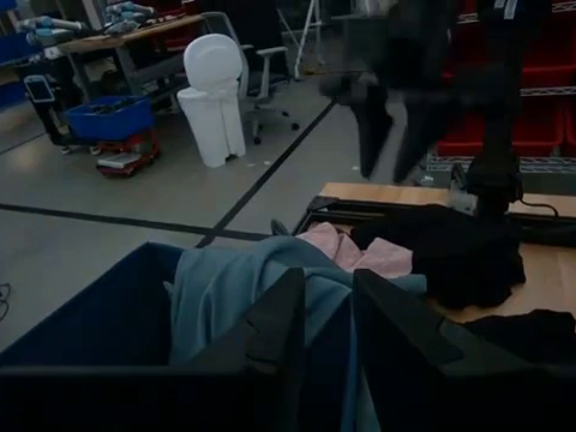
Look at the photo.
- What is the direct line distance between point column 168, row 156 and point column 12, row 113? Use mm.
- My estimate is 3457 millimetres.
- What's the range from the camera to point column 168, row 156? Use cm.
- 363.1 centimetres.
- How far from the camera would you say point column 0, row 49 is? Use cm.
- About 505.3 centimetres from the camera.
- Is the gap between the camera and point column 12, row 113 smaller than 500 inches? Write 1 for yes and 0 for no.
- 1
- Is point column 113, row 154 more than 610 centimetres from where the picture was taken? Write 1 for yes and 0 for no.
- 0
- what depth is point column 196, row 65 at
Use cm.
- Somewhere near 277.2 centimetres.
